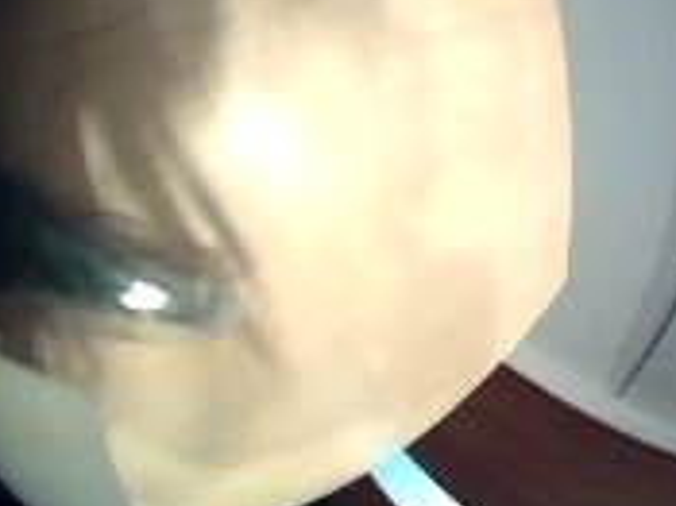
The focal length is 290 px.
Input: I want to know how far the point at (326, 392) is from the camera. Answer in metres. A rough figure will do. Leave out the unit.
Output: 0.12
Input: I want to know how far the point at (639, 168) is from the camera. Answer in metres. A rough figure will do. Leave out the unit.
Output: 0.39
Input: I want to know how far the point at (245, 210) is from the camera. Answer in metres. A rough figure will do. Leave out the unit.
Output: 0.07
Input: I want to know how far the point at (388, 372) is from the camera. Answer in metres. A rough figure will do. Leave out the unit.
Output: 0.13
